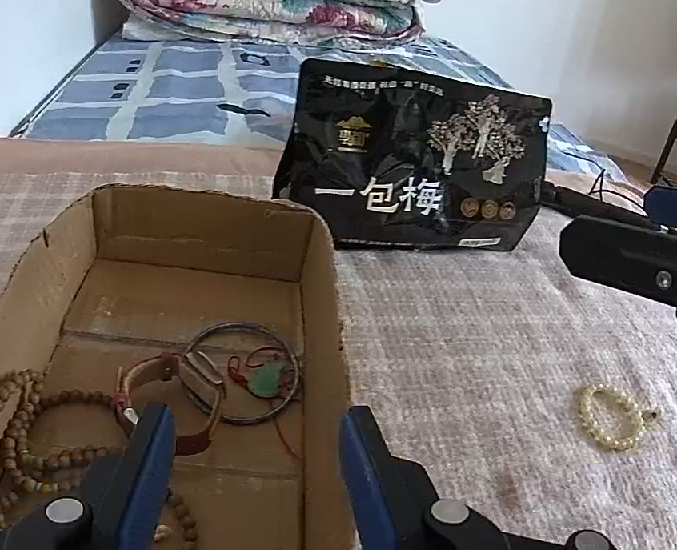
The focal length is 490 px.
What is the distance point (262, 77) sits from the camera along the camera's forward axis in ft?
2.574

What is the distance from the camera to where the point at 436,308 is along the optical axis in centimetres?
36.9

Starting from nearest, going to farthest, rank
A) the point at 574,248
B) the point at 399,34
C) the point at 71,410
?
1. the point at 574,248
2. the point at 71,410
3. the point at 399,34

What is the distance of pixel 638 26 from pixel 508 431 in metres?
2.097

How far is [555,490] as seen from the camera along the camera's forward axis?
25.9cm

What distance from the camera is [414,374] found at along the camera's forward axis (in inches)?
12.40

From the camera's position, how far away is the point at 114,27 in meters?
1.064

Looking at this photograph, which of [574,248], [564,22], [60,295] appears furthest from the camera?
[564,22]

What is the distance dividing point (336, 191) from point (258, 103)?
1.197 ft

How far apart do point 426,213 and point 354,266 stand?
0.247ft

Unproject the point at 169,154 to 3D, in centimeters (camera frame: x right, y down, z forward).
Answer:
(-17.2, -12.8, 48.1)

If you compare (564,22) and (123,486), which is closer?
(123,486)

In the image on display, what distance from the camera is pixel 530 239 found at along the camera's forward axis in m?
0.489

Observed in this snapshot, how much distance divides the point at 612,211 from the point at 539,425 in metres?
0.373

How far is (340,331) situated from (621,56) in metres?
2.102

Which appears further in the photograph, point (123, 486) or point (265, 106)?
point (265, 106)

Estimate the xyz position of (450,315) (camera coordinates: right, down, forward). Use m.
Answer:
(0.086, 0.030, 0.367)

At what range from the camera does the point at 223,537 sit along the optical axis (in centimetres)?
20.1

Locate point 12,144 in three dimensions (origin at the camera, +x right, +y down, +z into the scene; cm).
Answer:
(-34.2, -14.6, 43.1)

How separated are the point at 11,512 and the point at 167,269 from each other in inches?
8.04

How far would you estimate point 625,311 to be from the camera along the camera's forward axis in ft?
1.389

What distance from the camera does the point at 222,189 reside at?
0.446m

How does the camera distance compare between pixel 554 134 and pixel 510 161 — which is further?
pixel 554 134
